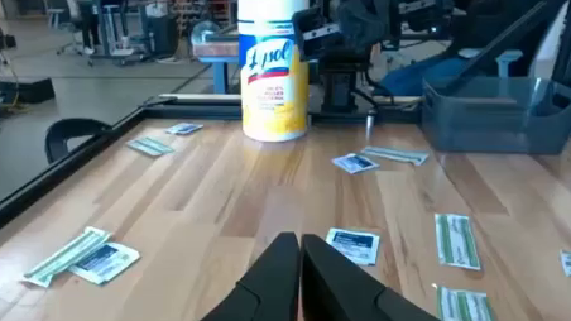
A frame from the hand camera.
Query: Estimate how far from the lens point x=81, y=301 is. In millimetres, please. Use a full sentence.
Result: The range from the camera to point x=81, y=301 is 321 millimetres.
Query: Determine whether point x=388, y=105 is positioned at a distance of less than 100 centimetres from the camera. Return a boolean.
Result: True
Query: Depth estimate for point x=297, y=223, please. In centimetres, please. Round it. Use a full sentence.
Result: The distance from the camera to point x=297, y=223 is 43 centimetres.
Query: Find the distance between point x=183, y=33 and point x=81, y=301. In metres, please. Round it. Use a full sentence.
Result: From point x=183, y=33 to point x=81, y=301 it is 4.86 metres.
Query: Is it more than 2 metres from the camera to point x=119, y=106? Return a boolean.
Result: True
